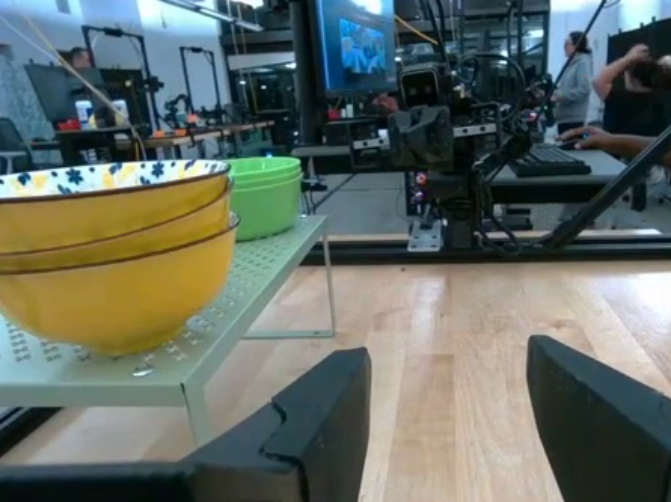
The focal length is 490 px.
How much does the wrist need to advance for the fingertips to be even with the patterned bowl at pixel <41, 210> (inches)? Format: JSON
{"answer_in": 3.0}
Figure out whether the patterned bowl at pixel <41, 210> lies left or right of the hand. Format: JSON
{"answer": "left"}
